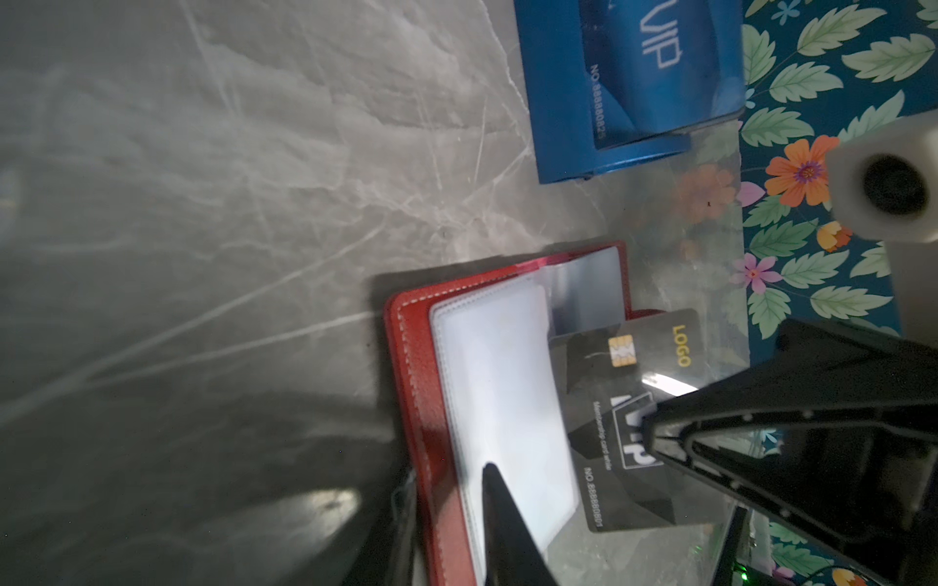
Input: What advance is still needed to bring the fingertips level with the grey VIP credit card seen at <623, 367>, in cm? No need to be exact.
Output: 4 centimetres
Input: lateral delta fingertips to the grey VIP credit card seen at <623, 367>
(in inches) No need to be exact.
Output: right 3 inches
